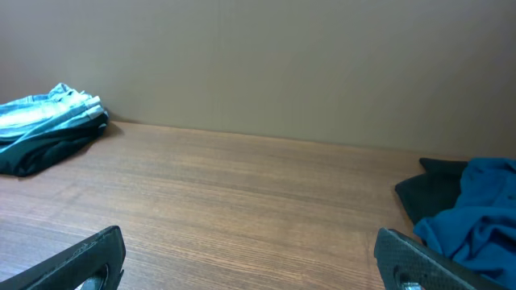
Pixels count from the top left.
Query: Side offset from my fingertips to the blue garment at pixel (470, 233)? Tell me briefly.
Result: Just about 9 inches right.
Query: Quick check: fingertips to the blue garment at pixel (470, 233), along the approach axis, how far? Tell me briefly.
Result: 6 inches from the fingertips.
